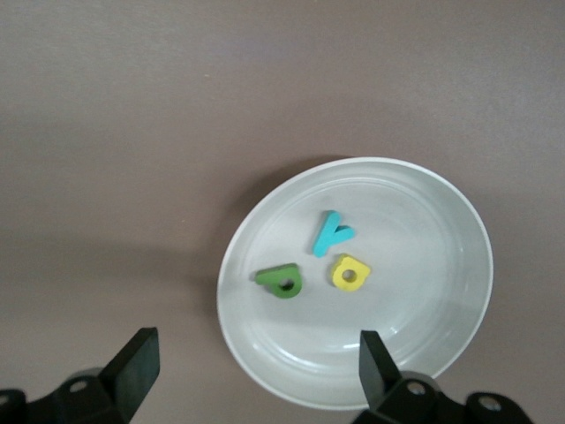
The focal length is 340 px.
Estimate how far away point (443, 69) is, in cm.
23.0
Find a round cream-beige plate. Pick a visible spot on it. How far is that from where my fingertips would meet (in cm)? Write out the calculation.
Where the fingertips would meet: pixel (262, 337), depth ≈ 16.4 cm
Round cream-beige plate: pixel (440, 345), depth ≈ 27.0 cm
Ahead = object depth - fingertip depth = 27.0 - 16.4 = 10.6 cm
Right of the fingertips ≈ 13.5 cm
Down from the fingertips ≈ 4.6 cm
Total distance = sqrt(ahead^2 + right^2 + down^2) = sqrt(10.6^2 + 13.5^2 + 4.6^2) = 17.8 cm
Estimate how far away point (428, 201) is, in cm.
24.0
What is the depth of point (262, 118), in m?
0.228
